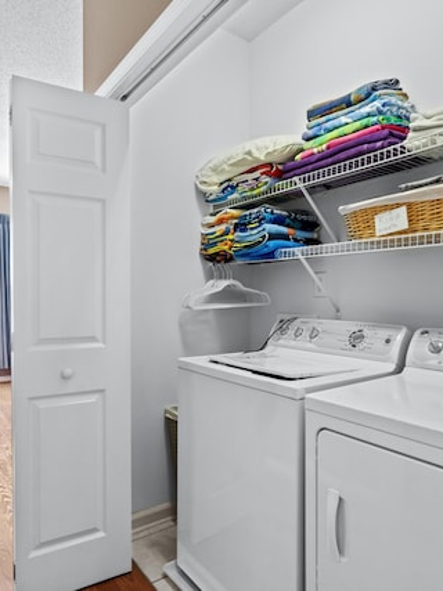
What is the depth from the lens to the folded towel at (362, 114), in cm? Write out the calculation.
Opposite edges: (305, 130), (413, 112)
Actual size across the view ≈ 39.5 cm
Size in pixels = √((413 − 305)² + (130 − 112)²) = 109 px
Focal length ≈ 410 px
Depth = focal length × actual size ÷ size in pixels = 410 × 39.5 ÷ 109 = 148.6 cm
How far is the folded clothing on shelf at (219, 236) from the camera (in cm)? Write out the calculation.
Opposite edges: (225, 209), (213, 263)
Actual size across the view ≈ 28.8 cm
Size in pixels = √((225 − 213)² + (263 − 209)²) = 55 px
Depth = focal length × actual size ÷ size in pixels = 410 × 28.8 ÷ 55 = 214.7 cm
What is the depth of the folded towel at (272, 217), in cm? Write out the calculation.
Opposite edges: (237, 217), (316, 218)
Actual size across the view ≈ 37.1 cm
Size in pixels = √((316 − 237)² + (218 − 217)²) = 79 px
Depth = focal length × actual size ÷ size in pixels = 410 × 37.1 ÷ 79 = 192.5 cm
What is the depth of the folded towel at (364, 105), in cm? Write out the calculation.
Opposite edges: (308, 124), (410, 109)
Actual size across the view ≈ 38.1 cm
Size in pixels = √((410 − 308)² + (124 − 109)²) = 103 px
Depth = focal length × actual size ÷ size in pixels = 410 × 38.1 ÷ 103 = 151.7 cm
